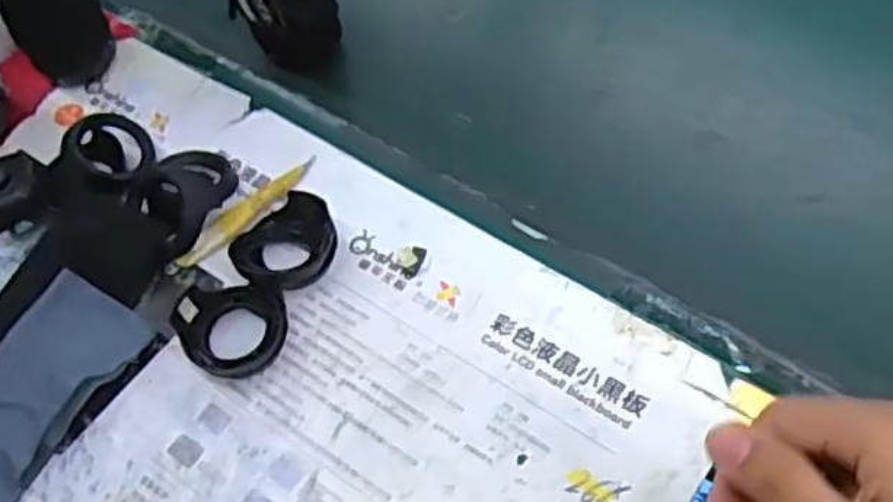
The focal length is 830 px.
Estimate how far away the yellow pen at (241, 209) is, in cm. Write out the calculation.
Opposite edges: (173, 267), (309, 162)
Physical span across the view ≈ 11.8 cm
Apparent span = √((309 − 173)² + (267 − 162)²) = 172 px
Depth = focal length × physical span / apparent span = 830 × 11.8 / 172 = 56.9 cm
